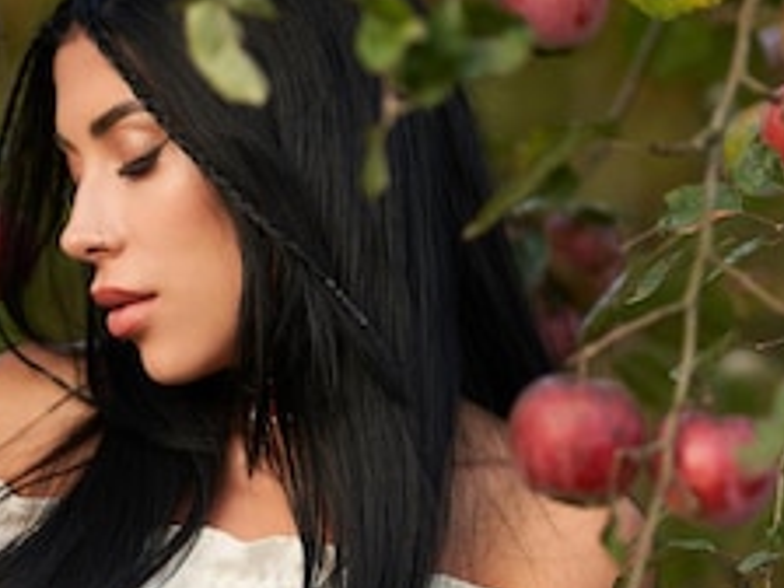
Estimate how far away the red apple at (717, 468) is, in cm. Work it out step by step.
Edges: (723, 415), (723, 524)
Real span ~ 5.5 cm
Span in the image = 524 - 415 = 109 px
Focal length ~ 6220 px
Depth = focal length * real span / span in the image = 6220 * 5.5 / 109 = 313.9 cm
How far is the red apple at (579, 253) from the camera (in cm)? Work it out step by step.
Edges: (583, 209), (583, 309)
Real span ~ 6.5 cm
Span in the image = 309 - 209 = 100 px
Depth = focal length * real span / span in the image = 6220 * 6.5 / 100 = 404.3 cm
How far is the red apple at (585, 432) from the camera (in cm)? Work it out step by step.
Edges: (509, 440), (646, 440)
Real span ~ 6.9 cm
Span in the image = 646 - 509 = 137 px
Depth = focal length * real span / span in the image = 6220 * 6.9 / 137 = 313.3 cm
